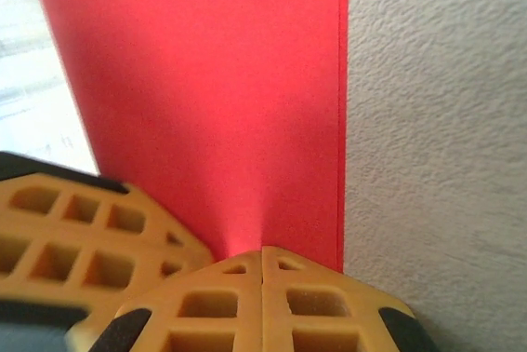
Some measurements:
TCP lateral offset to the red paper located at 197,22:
1.5cm to the left
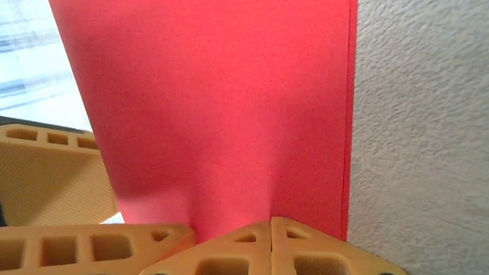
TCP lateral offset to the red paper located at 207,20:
1.6cm to the left
